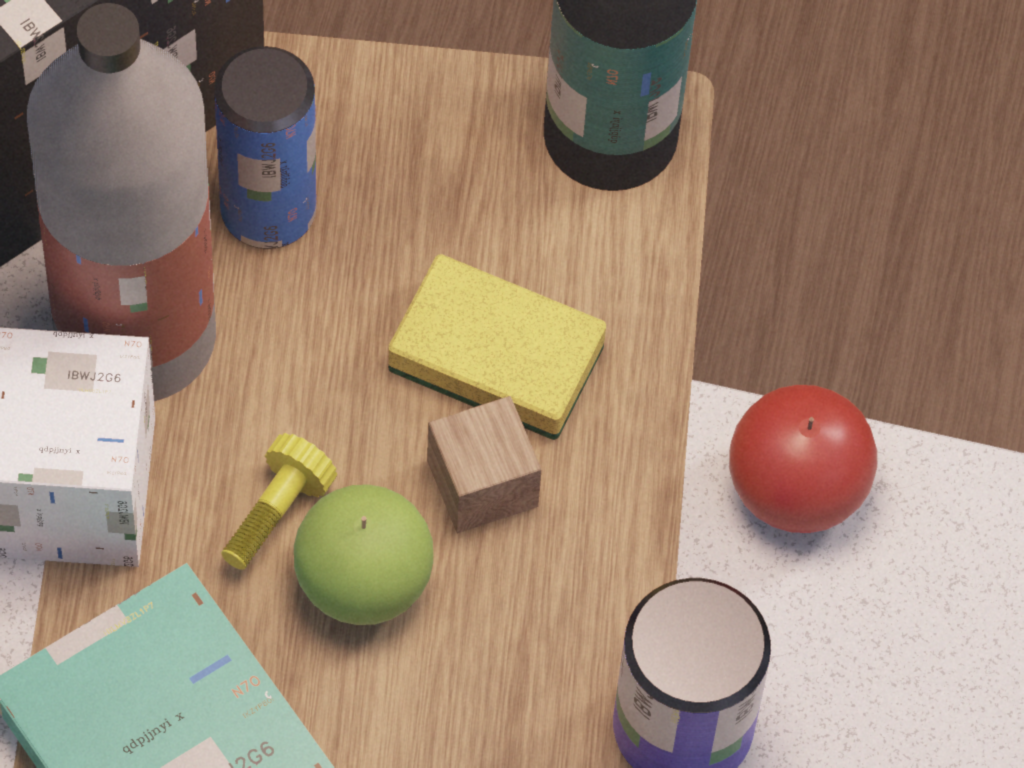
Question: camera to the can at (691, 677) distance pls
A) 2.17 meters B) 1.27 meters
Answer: A)

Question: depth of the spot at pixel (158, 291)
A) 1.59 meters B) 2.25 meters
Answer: B)

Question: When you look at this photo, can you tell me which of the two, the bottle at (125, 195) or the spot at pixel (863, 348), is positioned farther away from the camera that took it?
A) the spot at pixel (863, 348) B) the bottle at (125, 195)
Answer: A)

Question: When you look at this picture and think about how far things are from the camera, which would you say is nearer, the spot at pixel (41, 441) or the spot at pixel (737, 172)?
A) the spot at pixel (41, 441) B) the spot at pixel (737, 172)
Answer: A)

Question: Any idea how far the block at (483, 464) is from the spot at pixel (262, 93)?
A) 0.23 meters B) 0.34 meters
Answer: A)

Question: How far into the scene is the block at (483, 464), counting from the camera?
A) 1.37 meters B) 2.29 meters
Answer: B)

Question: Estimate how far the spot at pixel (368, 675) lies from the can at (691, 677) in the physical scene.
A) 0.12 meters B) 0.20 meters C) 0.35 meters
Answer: B)

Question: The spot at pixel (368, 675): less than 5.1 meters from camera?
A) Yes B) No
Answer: A)

